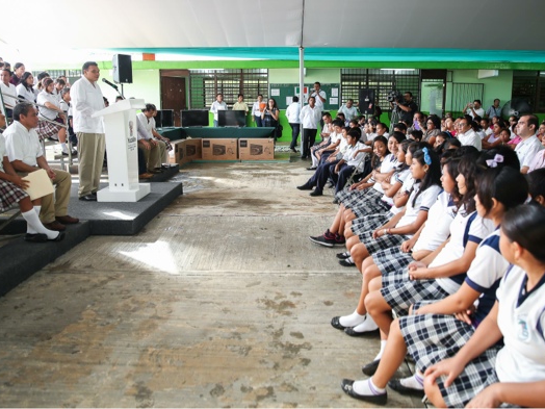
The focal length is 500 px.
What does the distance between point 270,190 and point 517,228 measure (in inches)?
195

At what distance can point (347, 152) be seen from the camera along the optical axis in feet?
18.7

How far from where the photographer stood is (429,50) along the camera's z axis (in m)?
9.39

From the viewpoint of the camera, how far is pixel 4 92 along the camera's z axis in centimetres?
585

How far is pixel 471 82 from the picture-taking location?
42.3 ft

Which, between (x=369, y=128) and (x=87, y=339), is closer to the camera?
(x=87, y=339)

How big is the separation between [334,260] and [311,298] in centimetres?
69

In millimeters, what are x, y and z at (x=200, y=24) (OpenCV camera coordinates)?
(-1160, -2892, 8007)

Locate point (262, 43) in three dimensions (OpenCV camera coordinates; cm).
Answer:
(-17, -281, 866)

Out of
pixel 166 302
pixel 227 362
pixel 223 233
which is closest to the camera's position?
pixel 227 362

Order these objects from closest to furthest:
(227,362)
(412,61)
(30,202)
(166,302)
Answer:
(227,362), (166,302), (30,202), (412,61)

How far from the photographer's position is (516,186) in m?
1.59

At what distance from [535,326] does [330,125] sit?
741 centimetres

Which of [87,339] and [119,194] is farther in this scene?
[119,194]

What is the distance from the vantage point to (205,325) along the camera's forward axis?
95.2 inches

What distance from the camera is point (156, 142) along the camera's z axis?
6701 mm

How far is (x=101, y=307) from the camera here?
2617 mm

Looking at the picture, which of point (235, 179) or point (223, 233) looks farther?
point (235, 179)

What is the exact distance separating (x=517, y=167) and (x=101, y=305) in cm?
217

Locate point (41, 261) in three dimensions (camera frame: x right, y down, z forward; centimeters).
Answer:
(-148, 37, 322)

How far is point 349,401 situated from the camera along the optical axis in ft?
5.89

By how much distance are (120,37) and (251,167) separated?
3158 mm

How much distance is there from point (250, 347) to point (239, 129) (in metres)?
7.47
